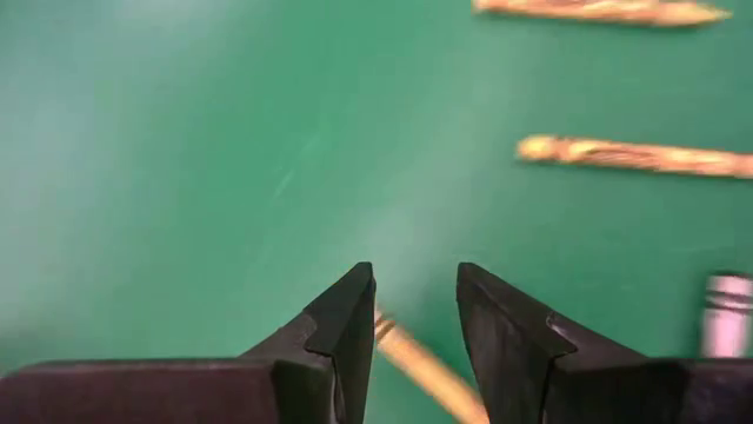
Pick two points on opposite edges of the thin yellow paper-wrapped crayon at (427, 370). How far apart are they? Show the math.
Real size: about 1.3 cm
Endpoints: (416, 384), (438, 359)
Size in pixels = sqrt((438 - 416)^2 + (384 - 359)^2) = 33 px
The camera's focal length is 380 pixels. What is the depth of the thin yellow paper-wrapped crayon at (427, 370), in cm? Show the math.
Depth = focal length * real size / size in pixels = 380 * 1.3 / 33 = 15.0 cm
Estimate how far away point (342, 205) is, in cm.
17.8
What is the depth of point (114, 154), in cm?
21.5
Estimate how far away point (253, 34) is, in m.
0.211
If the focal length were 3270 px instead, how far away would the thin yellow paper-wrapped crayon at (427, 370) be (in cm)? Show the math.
Depth = focal length * real size / size in pixels = 3270 * 1.3 / 33 = 128.8 cm
